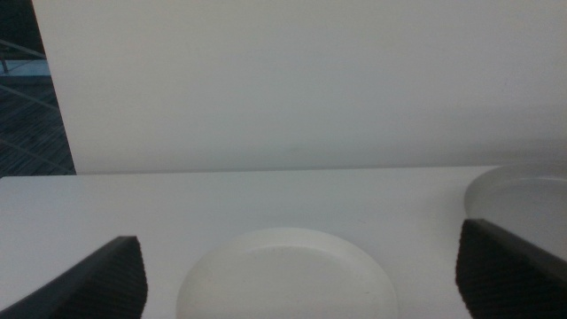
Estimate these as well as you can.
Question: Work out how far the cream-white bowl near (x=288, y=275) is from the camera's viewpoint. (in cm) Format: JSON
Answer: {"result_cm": 40.4}

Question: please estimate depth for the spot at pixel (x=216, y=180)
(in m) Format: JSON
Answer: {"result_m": 0.581}

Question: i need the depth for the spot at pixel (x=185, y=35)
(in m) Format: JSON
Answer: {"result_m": 0.558}

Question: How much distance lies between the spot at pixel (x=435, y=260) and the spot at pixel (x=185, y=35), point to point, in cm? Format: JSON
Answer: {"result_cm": 43.0}

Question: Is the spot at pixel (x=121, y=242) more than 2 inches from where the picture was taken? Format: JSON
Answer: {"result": true}

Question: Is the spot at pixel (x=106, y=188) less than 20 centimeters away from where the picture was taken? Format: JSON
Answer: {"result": false}

